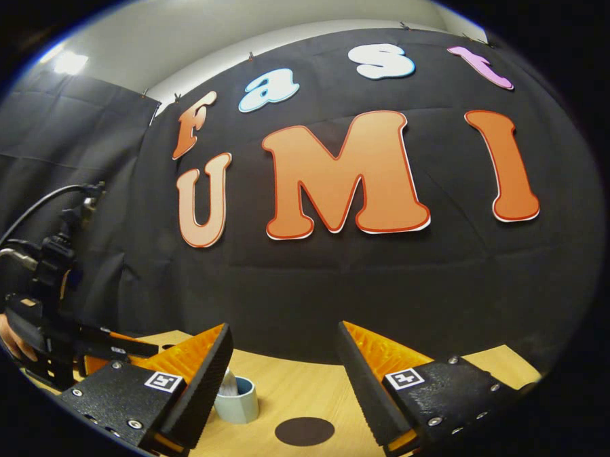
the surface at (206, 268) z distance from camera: 0.609 m
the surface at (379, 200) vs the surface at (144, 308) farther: The surface at (144, 308)
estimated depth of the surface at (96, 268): 0.614 m
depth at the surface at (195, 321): 0.621 m
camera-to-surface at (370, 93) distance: 0.433 m
